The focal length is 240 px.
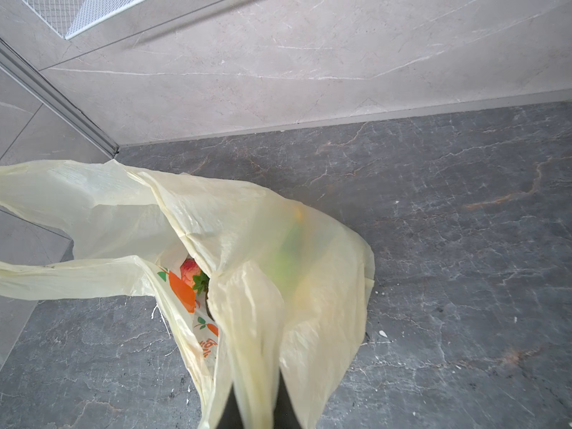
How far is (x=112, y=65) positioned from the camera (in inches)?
18.70

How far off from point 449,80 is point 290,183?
298 millimetres

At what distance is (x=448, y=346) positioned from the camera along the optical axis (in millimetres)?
293

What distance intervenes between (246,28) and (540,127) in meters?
0.453

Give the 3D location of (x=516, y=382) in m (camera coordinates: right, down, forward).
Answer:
(0.229, 0.158, 0.269)

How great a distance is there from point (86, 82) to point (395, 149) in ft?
2.268

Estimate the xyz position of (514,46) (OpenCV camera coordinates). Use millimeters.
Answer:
(314, -218, 372)

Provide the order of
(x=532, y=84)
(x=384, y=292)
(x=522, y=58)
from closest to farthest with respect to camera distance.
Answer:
(x=384, y=292)
(x=522, y=58)
(x=532, y=84)

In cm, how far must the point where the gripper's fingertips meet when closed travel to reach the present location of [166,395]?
36.0

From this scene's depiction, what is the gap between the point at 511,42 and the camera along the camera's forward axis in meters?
0.368

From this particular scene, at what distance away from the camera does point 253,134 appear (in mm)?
534

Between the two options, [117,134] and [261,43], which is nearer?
[261,43]

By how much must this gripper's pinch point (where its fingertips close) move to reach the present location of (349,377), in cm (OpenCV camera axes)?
(8.7, 13.4, 20.6)

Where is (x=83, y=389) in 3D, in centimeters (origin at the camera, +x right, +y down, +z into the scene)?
(-34.9, 28.3, 37.5)

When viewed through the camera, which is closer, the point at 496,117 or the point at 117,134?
the point at 496,117

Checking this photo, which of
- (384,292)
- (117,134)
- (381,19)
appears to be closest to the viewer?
(384,292)

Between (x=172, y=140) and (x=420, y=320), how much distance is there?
63.7 cm

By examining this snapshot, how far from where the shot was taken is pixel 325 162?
44.9 cm

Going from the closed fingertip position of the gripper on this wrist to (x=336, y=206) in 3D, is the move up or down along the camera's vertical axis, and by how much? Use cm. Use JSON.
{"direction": "up", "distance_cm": 6.2}

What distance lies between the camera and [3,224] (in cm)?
49.2

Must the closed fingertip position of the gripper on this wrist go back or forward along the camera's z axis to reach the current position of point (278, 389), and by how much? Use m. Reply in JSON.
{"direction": "back", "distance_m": 0.026}

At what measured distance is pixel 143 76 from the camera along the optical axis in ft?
1.605

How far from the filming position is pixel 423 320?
1.016 feet

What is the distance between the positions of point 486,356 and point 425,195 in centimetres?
19.4

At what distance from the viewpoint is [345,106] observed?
0.484 meters

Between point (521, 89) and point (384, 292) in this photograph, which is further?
point (521, 89)

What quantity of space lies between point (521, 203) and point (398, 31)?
27.4cm
